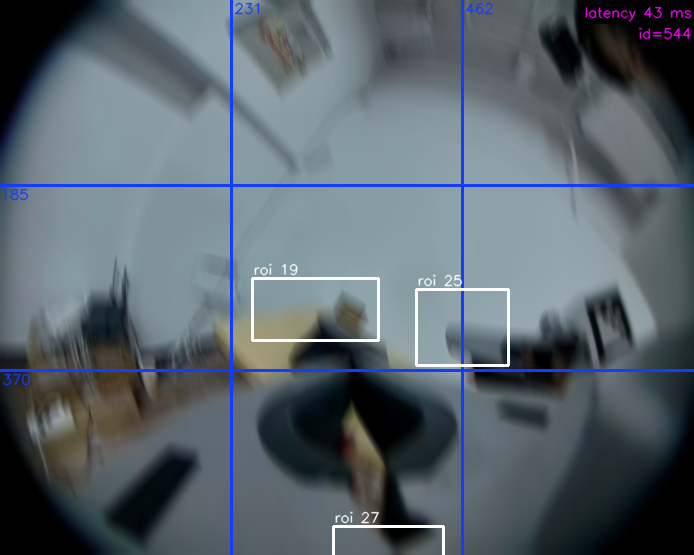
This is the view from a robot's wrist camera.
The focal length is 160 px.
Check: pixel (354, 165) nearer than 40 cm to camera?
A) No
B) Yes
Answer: A
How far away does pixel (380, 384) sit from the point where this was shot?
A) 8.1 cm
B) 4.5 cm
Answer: A
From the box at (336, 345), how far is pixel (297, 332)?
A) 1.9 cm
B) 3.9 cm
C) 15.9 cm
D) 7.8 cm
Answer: C
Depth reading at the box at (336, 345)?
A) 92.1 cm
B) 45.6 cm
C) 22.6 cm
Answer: B
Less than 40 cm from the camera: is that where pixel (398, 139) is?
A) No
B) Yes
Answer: A
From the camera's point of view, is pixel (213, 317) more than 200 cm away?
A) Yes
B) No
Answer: B
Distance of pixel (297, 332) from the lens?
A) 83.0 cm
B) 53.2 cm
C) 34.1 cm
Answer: B
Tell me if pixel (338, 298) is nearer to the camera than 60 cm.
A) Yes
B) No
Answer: B
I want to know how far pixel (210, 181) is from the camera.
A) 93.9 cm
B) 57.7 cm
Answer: B
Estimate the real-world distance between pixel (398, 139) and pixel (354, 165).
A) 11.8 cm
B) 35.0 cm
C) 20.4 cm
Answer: B
